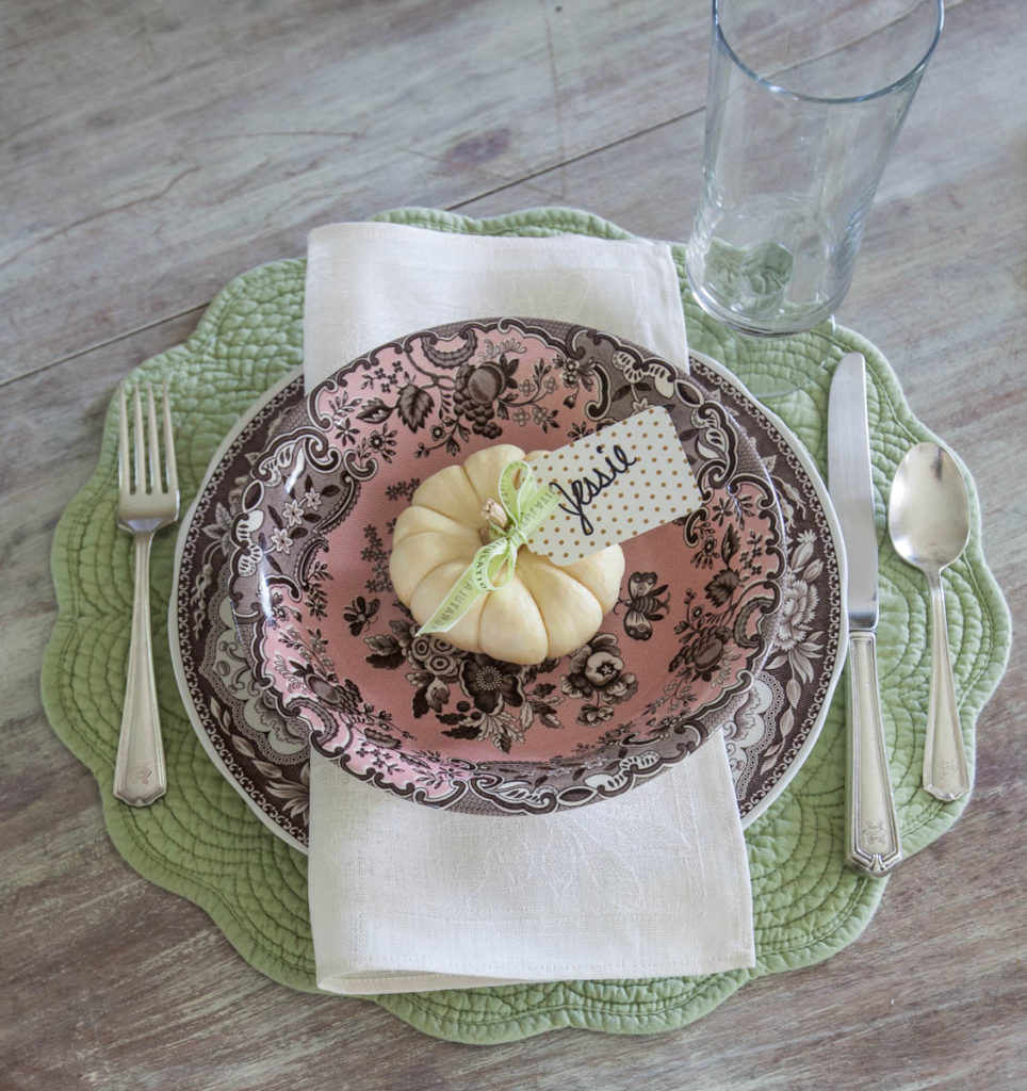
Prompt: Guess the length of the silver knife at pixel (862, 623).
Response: 212 mm

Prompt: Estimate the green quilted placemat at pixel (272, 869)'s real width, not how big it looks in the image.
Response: 379 mm

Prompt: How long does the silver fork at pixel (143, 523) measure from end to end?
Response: 171 mm

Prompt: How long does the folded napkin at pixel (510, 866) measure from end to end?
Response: 283 mm

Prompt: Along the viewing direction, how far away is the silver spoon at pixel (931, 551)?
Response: 720 mm

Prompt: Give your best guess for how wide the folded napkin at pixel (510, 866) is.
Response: 153 mm

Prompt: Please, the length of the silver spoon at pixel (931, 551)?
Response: 152 mm

